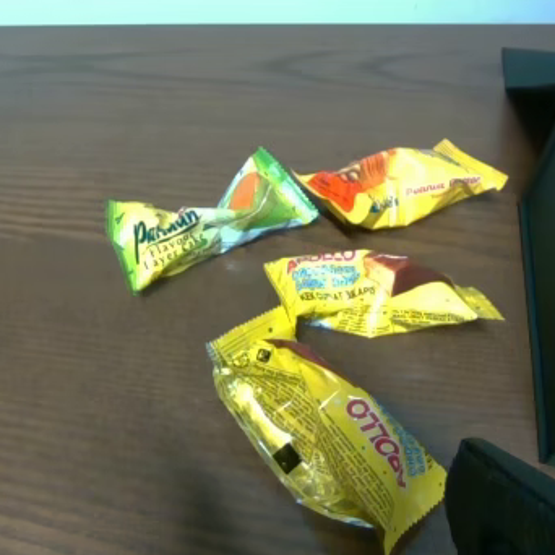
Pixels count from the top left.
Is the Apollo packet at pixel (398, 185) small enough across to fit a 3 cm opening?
No
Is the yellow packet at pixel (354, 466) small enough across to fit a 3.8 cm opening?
No
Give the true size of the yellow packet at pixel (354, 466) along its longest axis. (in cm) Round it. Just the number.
10
